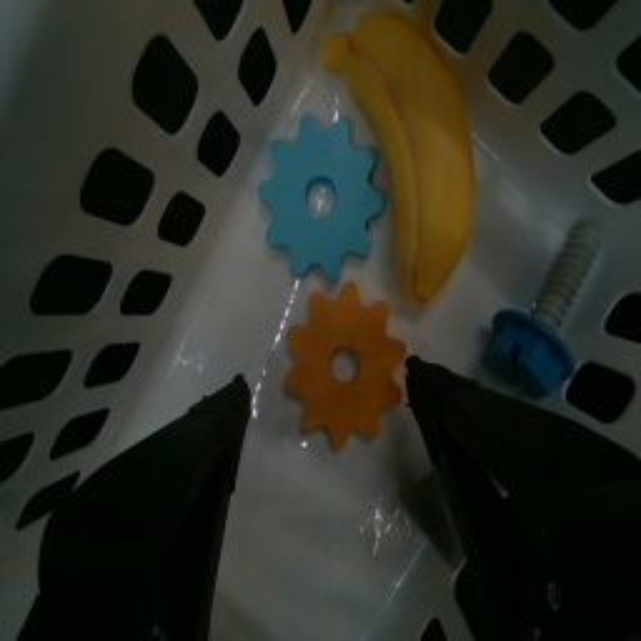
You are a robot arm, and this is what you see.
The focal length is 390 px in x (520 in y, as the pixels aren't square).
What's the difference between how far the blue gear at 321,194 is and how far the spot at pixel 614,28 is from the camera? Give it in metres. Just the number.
0.061
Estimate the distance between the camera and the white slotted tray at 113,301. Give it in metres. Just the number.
0.130
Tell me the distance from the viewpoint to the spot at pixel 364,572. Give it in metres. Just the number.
0.180
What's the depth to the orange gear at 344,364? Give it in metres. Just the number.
0.173
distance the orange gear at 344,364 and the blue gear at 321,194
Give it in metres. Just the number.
0.056
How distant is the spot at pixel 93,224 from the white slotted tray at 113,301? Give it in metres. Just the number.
0.030
